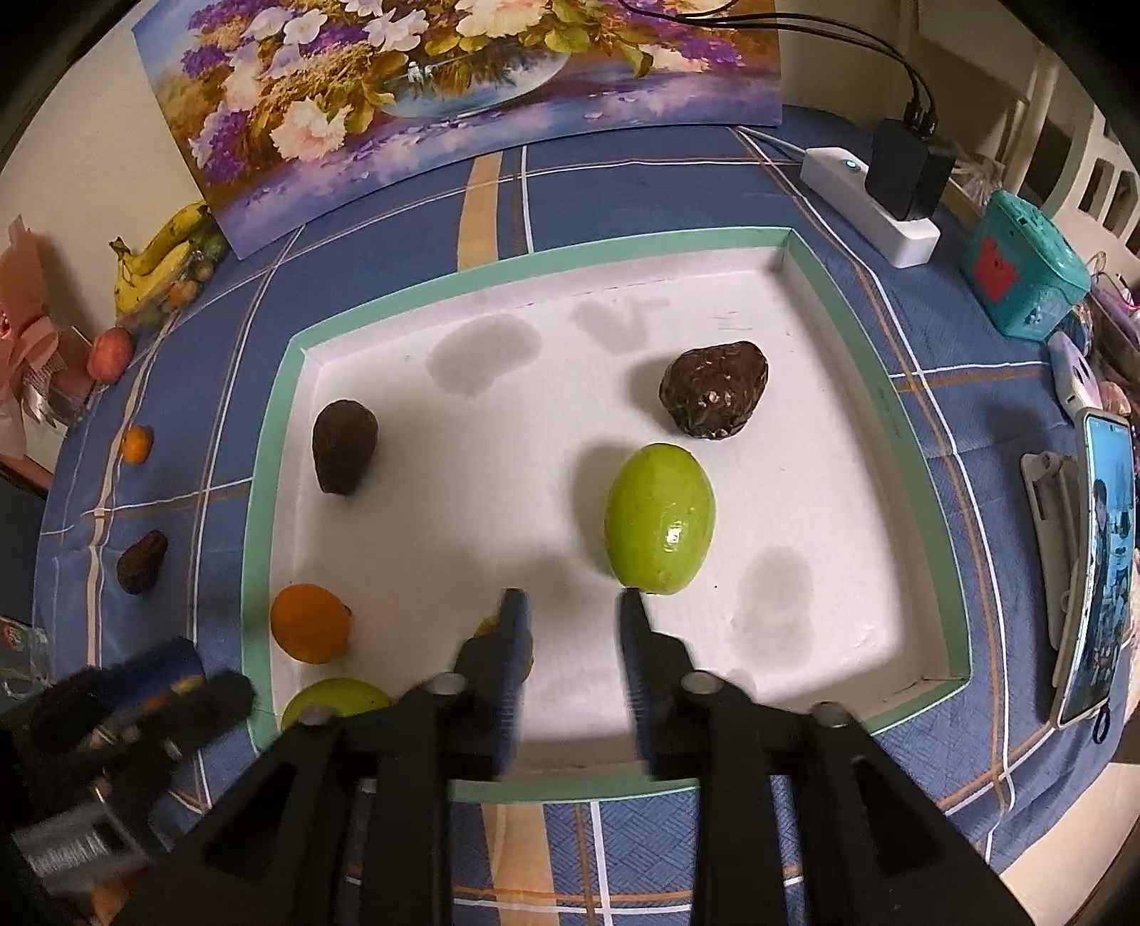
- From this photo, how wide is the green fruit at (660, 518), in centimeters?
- 4 centimeters.
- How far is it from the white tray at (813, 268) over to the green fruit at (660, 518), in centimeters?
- 16 centimeters.
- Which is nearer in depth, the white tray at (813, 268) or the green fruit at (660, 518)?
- The green fruit.
